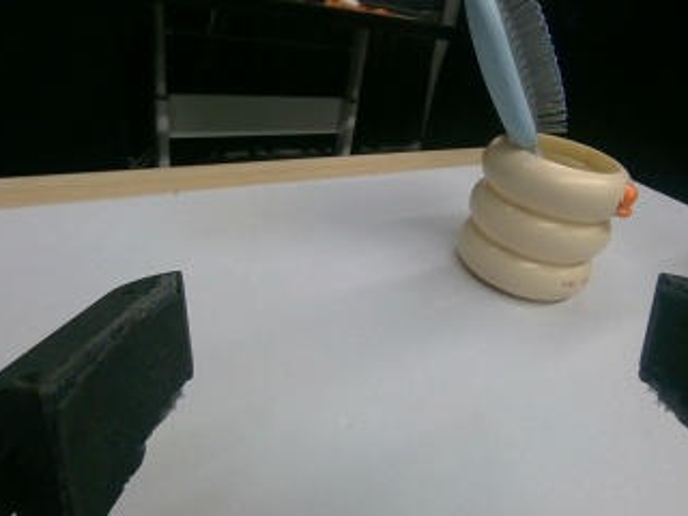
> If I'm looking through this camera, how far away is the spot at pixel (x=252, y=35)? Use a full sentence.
The spot at pixel (x=252, y=35) sits 1637 mm from the camera.
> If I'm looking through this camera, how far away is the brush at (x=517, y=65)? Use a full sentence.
The brush at (x=517, y=65) sits 268 mm from the camera.
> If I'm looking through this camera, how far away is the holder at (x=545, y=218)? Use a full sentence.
The holder at (x=545, y=218) sits 295 mm from the camera.
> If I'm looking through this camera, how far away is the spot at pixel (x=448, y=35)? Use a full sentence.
The spot at pixel (x=448, y=35) sits 1329 mm from the camera.
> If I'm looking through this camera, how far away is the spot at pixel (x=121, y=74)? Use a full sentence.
The spot at pixel (x=121, y=74) sits 1253 mm from the camera.
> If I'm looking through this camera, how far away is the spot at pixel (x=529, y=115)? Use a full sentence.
The spot at pixel (x=529, y=115) sits 281 mm from the camera.
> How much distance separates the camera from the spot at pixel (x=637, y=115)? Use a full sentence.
The spot at pixel (x=637, y=115) appears at a camera distance of 1328 mm.
